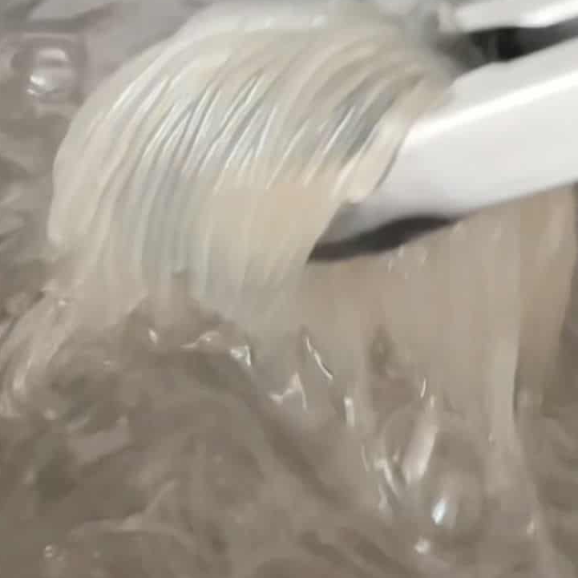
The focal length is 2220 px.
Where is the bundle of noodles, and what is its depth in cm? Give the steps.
Location: (248, 234)
Opposite edges: (128, 65), (536, 531)
Apparent size = √((536 - 128)² + (531 - 65)²) = 619 px
Real size ≈ 11.5 cm
Depth = focal length × real size / apparent size = 2220 × 11.5 / 619 = 41.2 cm
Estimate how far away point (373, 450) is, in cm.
40.5
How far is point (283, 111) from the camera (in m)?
0.394
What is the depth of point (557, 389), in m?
0.415
